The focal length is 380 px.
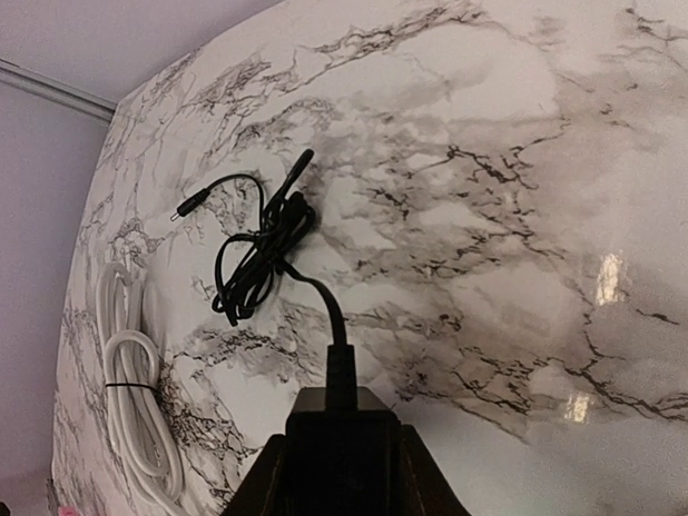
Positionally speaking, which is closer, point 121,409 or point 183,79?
point 121,409

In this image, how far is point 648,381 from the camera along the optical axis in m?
0.08

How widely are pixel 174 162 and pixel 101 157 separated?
31.0 centimetres

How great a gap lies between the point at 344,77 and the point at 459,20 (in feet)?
0.21

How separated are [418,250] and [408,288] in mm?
14

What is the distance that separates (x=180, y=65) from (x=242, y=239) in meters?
0.27

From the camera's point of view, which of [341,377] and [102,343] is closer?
[341,377]

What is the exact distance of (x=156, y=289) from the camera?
0.861ft

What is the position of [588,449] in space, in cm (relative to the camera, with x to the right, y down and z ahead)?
(7.0, 5.5, 8.5)

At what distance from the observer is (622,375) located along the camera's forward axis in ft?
0.28

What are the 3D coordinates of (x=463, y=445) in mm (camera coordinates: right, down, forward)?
(39, 60, 109)

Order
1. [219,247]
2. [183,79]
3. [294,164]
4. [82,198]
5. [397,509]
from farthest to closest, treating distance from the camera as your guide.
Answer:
[82,198], [183,79], [219,247], [294,164], [397,509]

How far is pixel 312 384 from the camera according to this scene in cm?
15.3

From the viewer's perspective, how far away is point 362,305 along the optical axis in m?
0.15

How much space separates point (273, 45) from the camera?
0.756 ft

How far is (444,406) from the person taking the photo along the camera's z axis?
117 mm

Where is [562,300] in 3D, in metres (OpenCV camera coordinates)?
(0.064, 0.013, 0.100)

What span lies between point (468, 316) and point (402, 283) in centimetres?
2.8

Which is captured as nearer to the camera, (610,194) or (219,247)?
(610,194)

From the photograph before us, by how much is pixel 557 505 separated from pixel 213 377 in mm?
175

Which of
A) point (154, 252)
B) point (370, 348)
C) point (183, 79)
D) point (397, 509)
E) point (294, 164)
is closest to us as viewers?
point (397, 509)

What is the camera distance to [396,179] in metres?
0.15

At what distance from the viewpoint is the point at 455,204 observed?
129 millimetres
